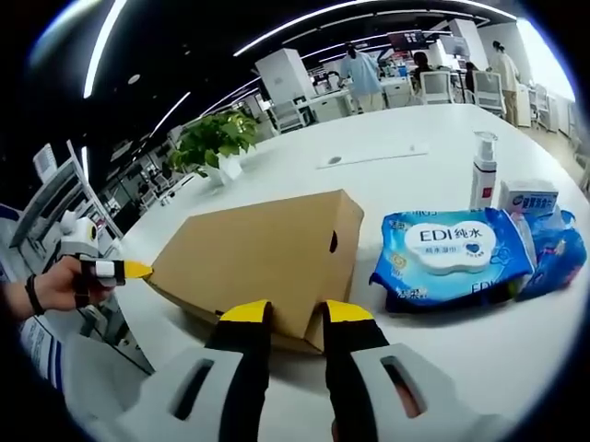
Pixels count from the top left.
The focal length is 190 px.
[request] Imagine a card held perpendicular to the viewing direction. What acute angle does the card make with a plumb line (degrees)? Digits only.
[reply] 34
